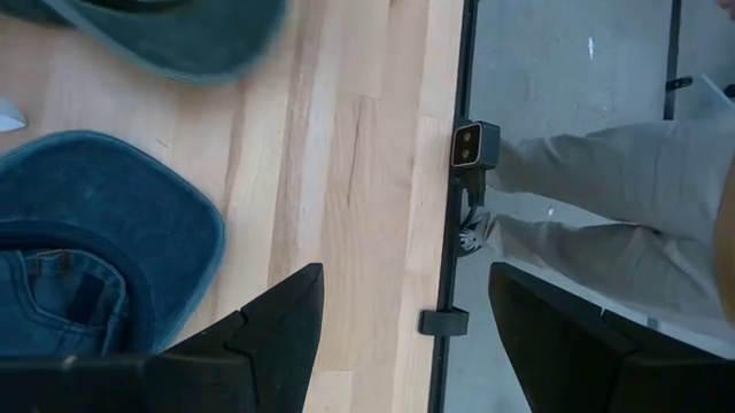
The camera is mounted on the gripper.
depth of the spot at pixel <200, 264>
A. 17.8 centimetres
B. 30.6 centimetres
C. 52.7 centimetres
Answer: B. 30.6 centimetres
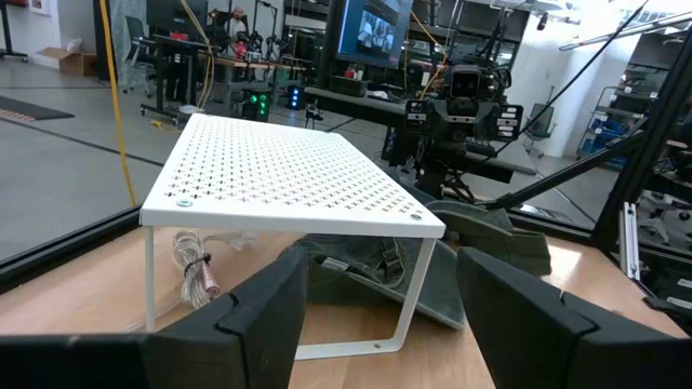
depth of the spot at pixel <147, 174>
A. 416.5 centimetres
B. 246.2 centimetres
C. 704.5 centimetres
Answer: B. 246.2 centimetres
